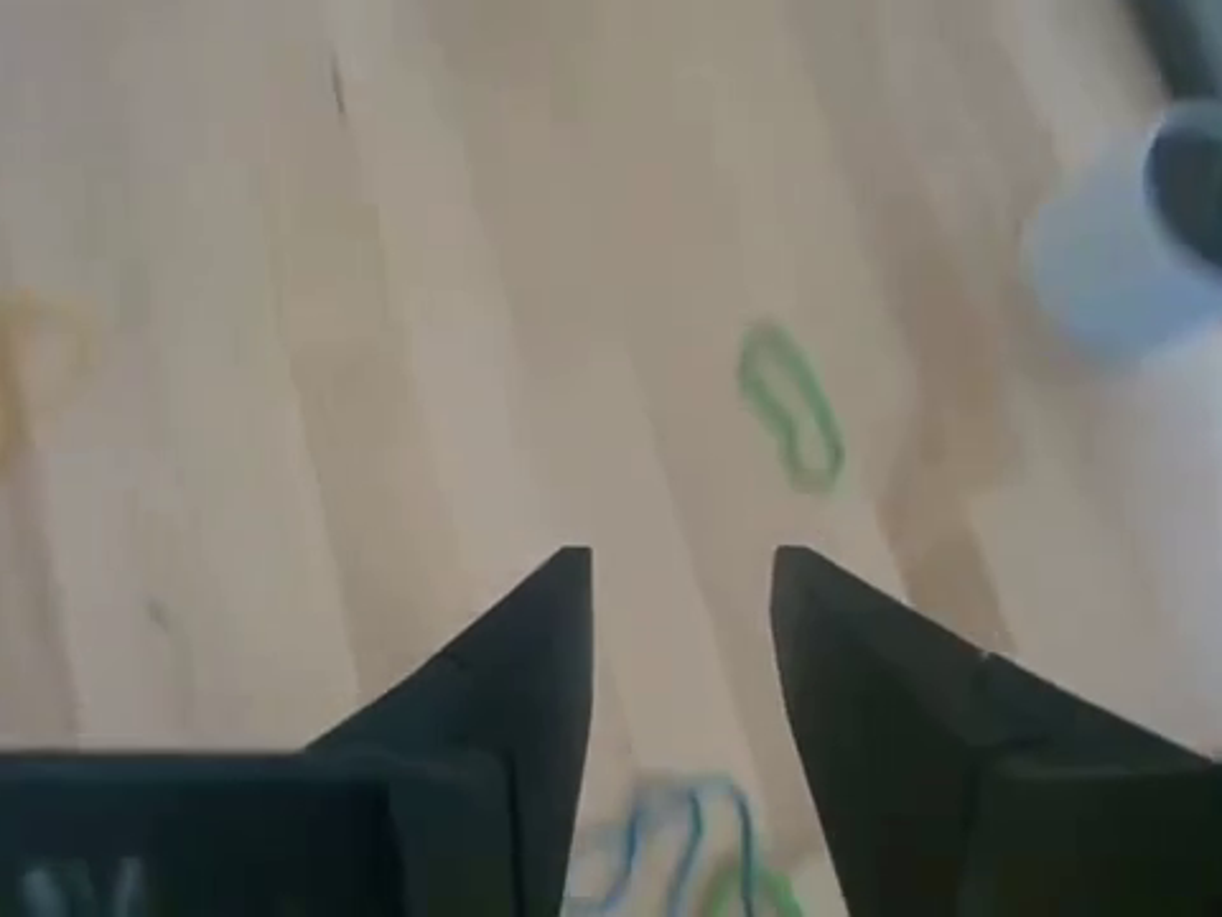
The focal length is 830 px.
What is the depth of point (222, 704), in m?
0.295
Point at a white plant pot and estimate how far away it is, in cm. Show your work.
Location: (1131, 291)
Edges: (1107, 159), (1203, 327)
Span in pixels = sqrt((1203 - 1107)**2 + (327 - 159)**2) = 193 px
Actual span ~ 9.3 cm
Depth = focal length * actual span / span in pixels = 830 * 9.3 / 193 = 40.0 cm
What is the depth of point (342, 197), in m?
0.352
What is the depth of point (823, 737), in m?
0.089
